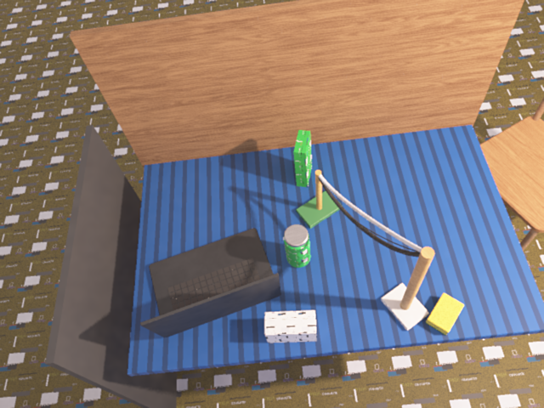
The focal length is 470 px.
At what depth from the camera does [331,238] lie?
141.2cm

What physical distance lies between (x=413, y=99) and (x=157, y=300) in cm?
99.4

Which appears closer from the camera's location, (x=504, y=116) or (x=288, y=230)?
(x=288, y=230)

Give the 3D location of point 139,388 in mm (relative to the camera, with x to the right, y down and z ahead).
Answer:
(-451, 631, 1590)

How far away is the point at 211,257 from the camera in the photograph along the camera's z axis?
1.403m

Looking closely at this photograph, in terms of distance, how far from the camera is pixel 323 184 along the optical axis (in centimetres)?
130.1

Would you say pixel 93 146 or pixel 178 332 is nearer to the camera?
pixel 178 332

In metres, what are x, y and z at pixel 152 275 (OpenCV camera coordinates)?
(-0.357, 0.215, 1.391)

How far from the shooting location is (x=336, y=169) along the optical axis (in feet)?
5.059

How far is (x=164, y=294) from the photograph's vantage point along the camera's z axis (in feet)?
4.449

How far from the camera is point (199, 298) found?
4.388 feet

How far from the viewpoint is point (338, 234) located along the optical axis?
4.648 feet

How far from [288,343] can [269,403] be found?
2.738ft

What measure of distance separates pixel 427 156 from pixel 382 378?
3.247 feet

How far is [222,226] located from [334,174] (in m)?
0.404

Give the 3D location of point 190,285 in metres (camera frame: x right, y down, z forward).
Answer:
(-0.238, 0.238, 1.363)

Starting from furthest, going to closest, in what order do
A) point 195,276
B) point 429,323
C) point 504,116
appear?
point 504,116 → point 195,276 → point 429,323

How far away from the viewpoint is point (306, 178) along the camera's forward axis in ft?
4.837

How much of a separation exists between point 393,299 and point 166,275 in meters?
0.661

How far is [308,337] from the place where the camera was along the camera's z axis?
1.226 m

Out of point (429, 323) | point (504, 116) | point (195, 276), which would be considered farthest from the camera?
point (504, 116)

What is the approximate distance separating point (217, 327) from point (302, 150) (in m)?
0.561
